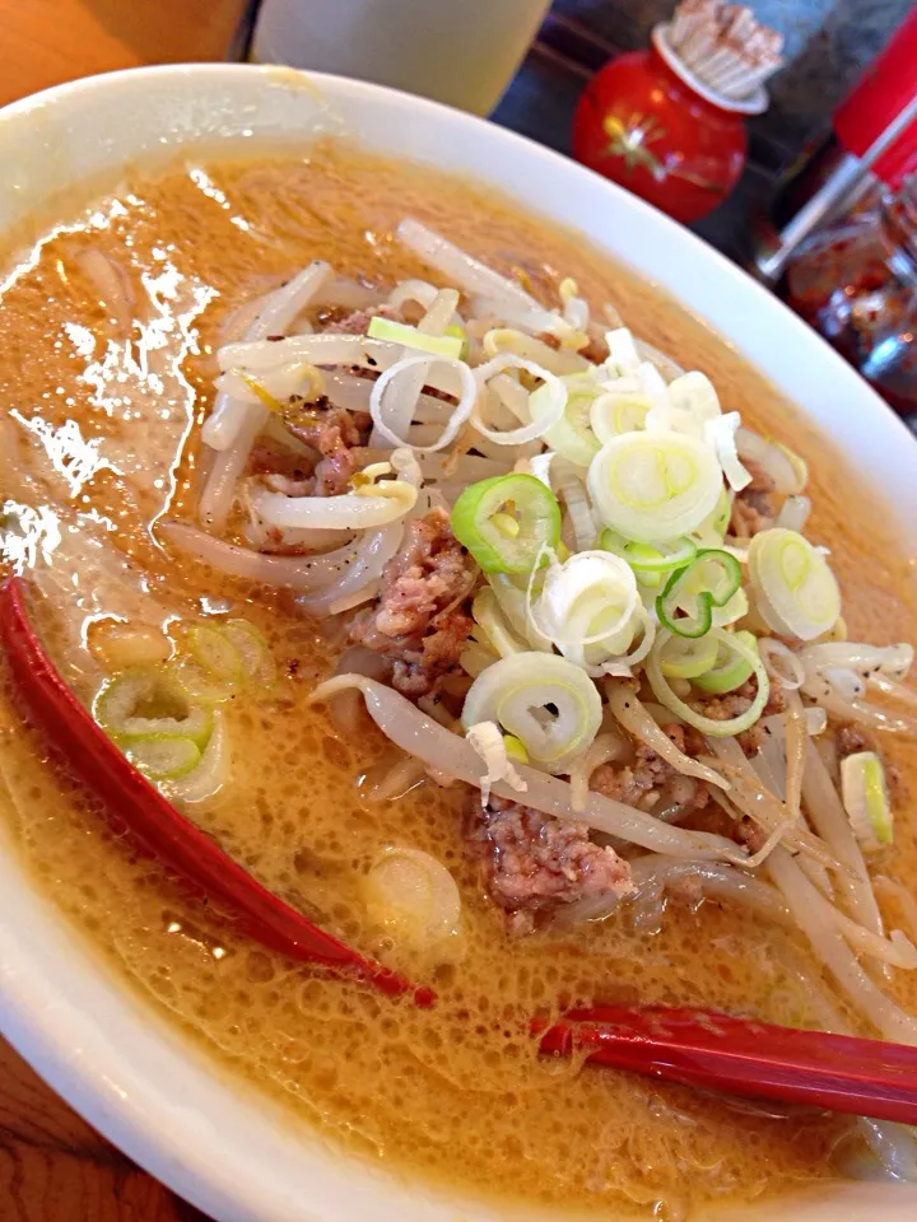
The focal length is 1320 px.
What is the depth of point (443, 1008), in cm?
16.7
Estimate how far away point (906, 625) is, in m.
0.255
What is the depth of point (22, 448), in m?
0.185
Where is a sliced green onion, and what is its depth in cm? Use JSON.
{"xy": [653, 484], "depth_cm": 18.8}
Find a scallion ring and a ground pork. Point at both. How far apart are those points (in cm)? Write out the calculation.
Scallion ring: pixel (538, 705), depth ≈ 17.7 cm
Ground pork: pixel (420, 607), depth ≈ 17.9 cm
Gap across the image ≈ 2.1 cm
Depth gap = 17.9 - 17.7 = 0.2 cm
Distance = √(gap across the image² + depth gap²) = √(2.1² + 0.2²) = 2.1 cm
